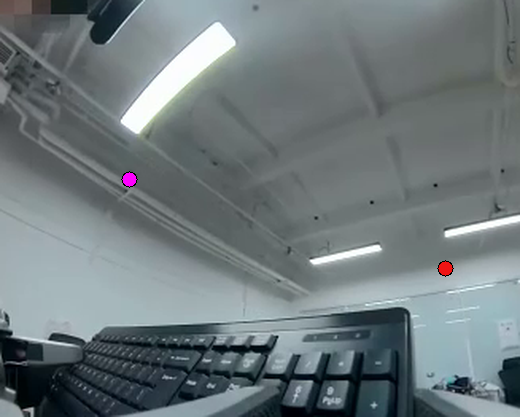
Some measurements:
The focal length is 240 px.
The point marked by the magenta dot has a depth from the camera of 3.15 meters.
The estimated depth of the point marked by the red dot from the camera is 3.11 meters.
